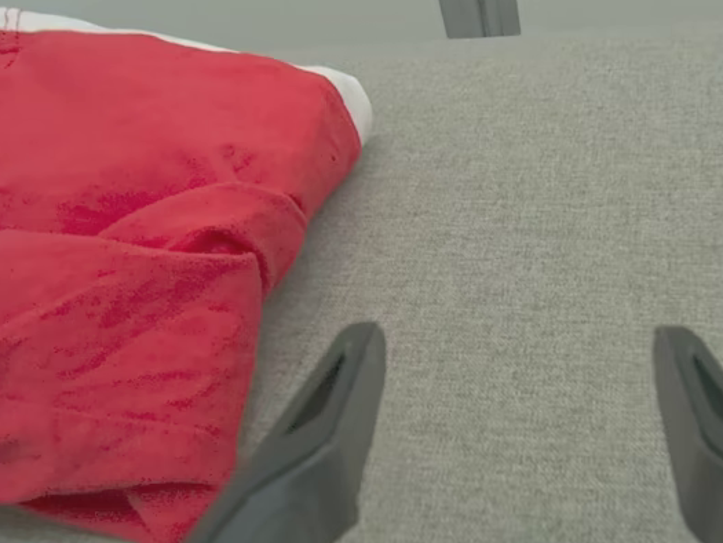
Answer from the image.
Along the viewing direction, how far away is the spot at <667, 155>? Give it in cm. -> ~22.3 cm
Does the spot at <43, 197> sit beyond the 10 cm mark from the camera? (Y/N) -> Y
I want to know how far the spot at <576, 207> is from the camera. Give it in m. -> ~0.214 m
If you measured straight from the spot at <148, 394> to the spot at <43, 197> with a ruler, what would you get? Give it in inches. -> ~3.1 in
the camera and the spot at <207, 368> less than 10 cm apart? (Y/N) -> N
